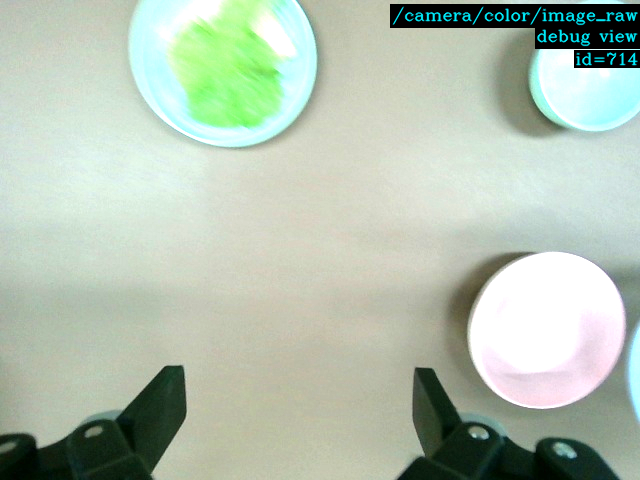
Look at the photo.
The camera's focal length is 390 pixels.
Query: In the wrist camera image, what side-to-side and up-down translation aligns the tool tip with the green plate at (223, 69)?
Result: 101 millimeters to the left, 232 millimeters up
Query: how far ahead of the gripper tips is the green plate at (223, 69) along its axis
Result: about 284 millimeters
